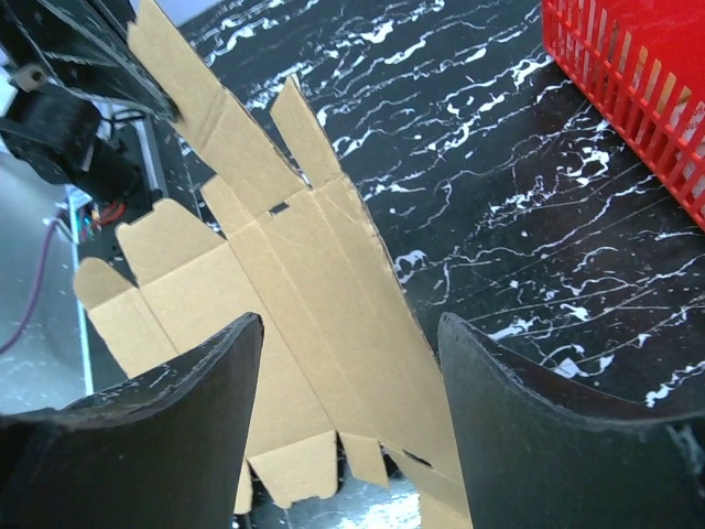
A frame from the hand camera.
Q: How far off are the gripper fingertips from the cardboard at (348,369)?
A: 138 mm in a straight line.
